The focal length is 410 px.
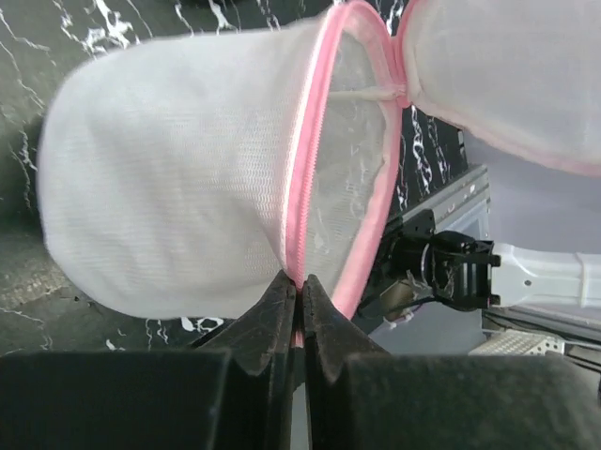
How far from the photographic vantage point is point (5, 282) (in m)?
0.284

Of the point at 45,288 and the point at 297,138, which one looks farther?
the point at 45,288

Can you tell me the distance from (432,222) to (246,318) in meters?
0.576

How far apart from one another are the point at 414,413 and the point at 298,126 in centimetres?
10.3

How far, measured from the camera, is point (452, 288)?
47.3cm

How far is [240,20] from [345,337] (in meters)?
0.382

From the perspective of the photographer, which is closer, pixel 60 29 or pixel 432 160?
pixel 60 29

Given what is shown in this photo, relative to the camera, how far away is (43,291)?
0.300 m

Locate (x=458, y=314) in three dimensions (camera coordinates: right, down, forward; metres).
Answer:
(0.285, 0.161, 0.725)

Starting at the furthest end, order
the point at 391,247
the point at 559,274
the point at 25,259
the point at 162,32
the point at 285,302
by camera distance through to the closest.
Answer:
the point at 391,247 → the point at 559,274 → the point at 162,32 → the point at 25,259 → the point at 285,302

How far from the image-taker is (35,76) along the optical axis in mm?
286

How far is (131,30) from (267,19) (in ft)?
0.461

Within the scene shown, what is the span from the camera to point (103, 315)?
0.329 meters

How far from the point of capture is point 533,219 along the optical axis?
2.315 feet

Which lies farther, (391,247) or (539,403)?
(391,247)

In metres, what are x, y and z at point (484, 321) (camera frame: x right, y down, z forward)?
(0.364, 0.191, 0.795)

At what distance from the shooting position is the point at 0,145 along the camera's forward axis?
0.276 meters

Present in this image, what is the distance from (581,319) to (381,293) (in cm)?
37.4

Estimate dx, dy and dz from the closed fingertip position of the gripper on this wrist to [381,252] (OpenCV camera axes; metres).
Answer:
(0.111, 0.018, 0.402)

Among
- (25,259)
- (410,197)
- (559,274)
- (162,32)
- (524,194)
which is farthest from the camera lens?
(524,194)

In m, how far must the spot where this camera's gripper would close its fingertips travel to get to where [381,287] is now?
0.430

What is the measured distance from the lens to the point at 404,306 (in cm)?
58.7

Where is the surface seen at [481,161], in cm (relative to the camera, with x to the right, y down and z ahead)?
(32.8, -11.5, 73.0)

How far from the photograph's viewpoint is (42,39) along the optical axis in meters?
0.287

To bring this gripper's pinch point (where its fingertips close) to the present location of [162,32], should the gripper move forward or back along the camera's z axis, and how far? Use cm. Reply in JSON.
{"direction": "forward", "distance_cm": 19.3}

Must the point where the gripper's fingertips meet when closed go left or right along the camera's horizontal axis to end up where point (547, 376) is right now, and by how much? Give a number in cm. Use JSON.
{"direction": "right", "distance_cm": 2.1}
